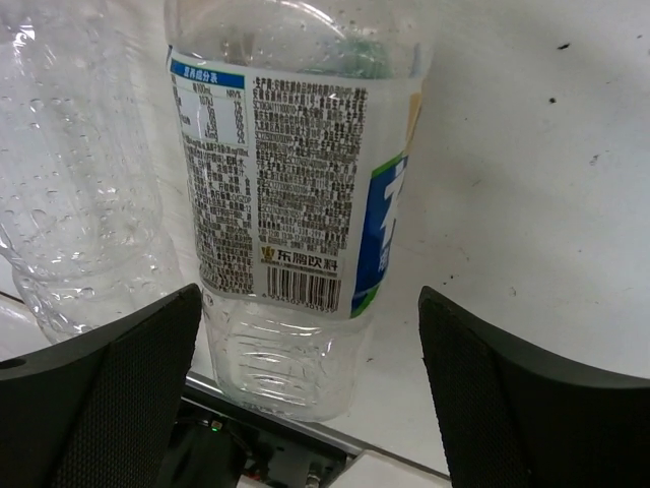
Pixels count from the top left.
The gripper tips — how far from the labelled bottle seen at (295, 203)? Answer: That's about 5.5 cm.
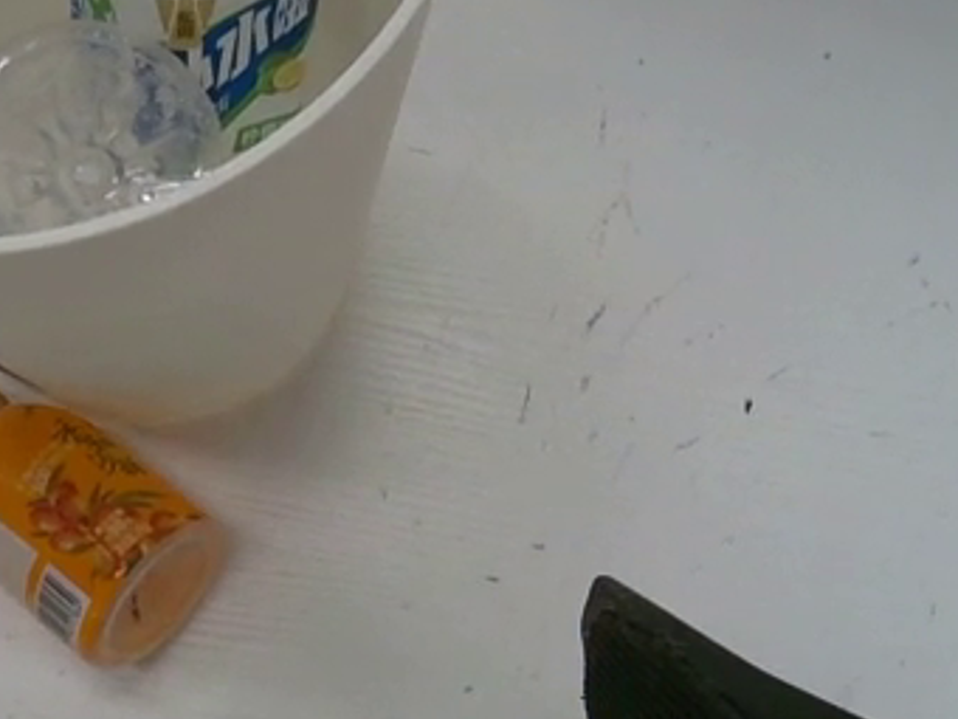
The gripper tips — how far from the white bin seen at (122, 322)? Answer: That's about 11.9 cm.
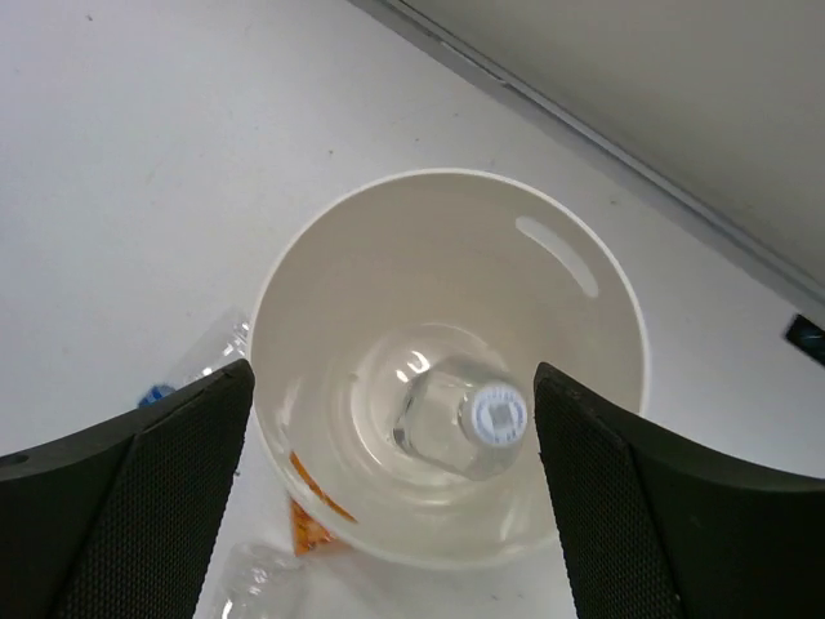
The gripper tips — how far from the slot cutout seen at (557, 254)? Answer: That's about 19.0 cm.
